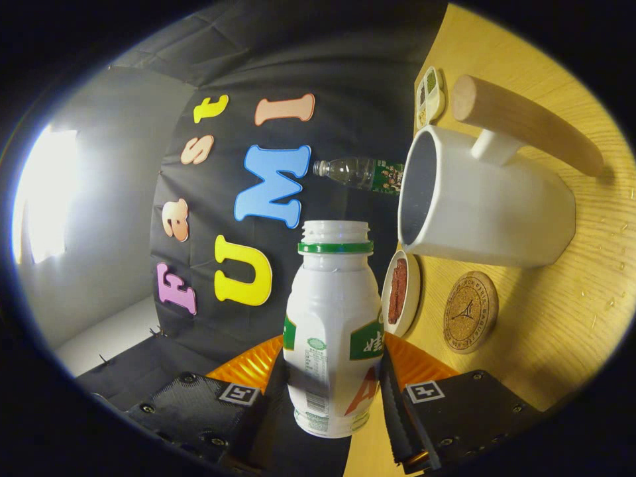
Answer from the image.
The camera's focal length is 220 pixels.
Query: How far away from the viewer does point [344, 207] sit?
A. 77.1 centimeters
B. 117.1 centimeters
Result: A. 77.1 centimeters
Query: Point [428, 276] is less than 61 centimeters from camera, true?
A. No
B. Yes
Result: B. Yes
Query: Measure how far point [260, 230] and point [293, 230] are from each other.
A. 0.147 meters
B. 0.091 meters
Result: A. 0.147 meters
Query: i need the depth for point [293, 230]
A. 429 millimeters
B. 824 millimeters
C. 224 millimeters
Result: B. 824 millimeters
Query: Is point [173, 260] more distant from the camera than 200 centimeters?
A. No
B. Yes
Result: A. No
